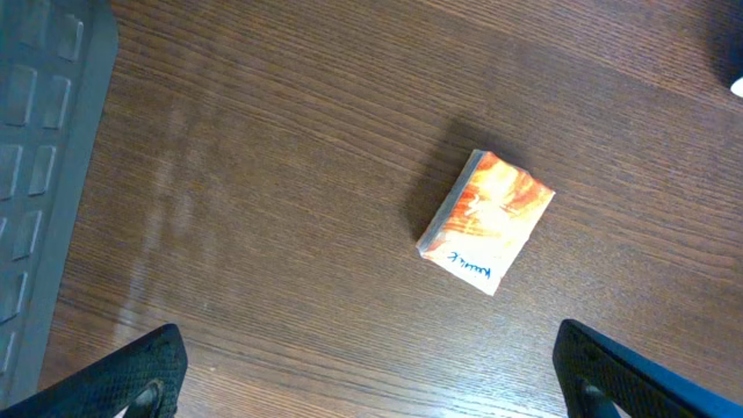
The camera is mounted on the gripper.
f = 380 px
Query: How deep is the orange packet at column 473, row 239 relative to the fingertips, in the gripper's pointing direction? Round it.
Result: 12 centimetres
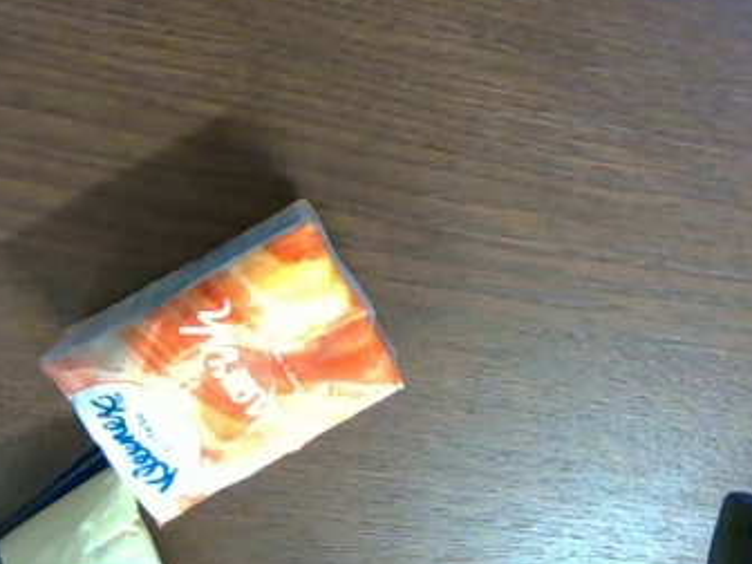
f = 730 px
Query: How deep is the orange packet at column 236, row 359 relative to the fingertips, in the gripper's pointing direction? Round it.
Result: 8 centimetres
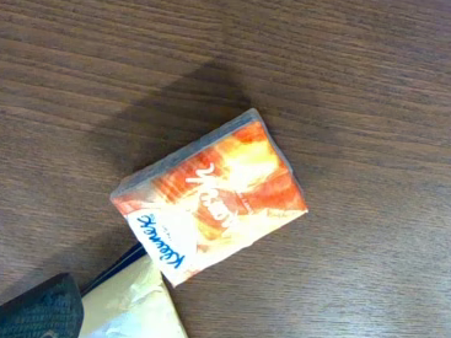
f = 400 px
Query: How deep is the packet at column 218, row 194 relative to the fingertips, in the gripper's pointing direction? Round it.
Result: 8 centimetres
